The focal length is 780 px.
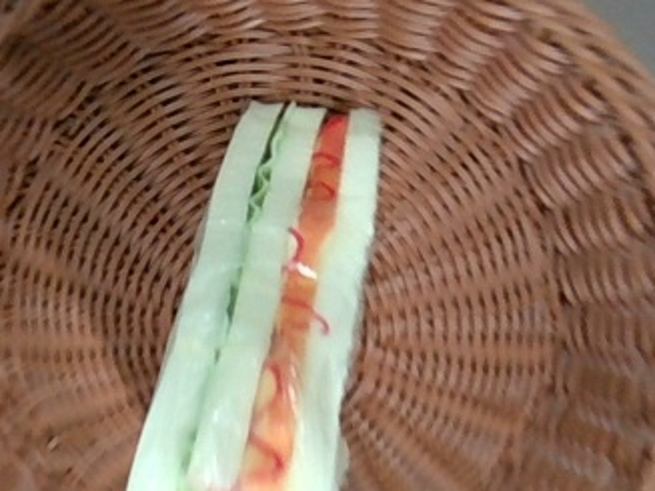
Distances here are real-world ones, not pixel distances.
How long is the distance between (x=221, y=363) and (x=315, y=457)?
3.5 cm

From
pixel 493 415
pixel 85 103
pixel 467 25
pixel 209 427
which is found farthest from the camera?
pixel 493 415

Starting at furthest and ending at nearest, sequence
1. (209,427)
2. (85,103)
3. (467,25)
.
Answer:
(85,103), (467,25), (209,427)

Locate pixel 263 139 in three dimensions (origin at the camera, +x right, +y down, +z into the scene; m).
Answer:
(-0.022, -0.035, 0.260)

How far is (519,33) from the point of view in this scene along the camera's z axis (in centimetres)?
25.2

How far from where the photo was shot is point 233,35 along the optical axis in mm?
281

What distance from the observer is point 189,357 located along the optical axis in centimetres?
20.6

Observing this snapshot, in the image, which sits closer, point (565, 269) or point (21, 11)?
point (21, 11)

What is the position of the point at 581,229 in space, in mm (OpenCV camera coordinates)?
(89, -5, 282)

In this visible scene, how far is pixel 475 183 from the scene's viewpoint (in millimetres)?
292

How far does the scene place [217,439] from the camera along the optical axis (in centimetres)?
19.1

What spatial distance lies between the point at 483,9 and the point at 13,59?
151mm

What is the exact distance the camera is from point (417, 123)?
11.28 inches

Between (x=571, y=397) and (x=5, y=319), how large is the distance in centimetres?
22.0

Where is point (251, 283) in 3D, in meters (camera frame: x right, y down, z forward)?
(-0.022, 0.011, 0.221)

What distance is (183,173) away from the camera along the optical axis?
0.943 ft

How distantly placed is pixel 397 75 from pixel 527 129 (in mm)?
49

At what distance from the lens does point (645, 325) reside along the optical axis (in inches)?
10.59

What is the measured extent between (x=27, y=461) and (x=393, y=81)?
205 mm

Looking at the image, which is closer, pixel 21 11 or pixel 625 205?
pixel 21 11

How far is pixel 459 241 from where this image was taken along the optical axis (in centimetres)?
29.3

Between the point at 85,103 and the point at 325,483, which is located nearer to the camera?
the point at 325,483

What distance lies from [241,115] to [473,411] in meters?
0.14
